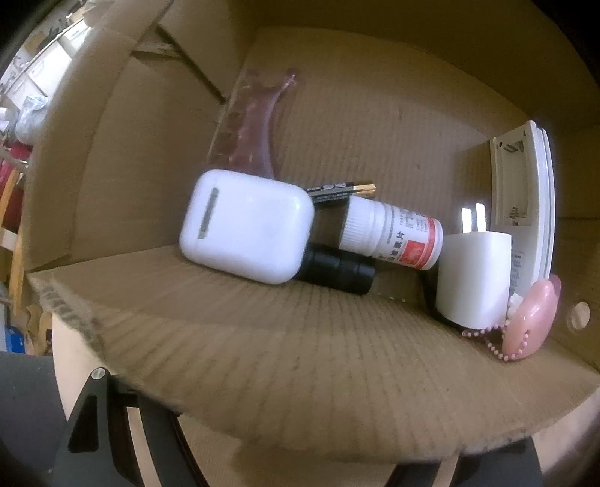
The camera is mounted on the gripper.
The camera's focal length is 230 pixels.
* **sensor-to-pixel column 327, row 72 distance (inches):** 4
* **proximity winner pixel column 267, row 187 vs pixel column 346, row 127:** pixel column 267, row 187
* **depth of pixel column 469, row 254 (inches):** 3
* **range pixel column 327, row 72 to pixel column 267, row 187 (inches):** 4
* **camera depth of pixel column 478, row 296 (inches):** 3
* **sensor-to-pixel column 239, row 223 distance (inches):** 3
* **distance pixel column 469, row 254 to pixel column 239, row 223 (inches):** 4
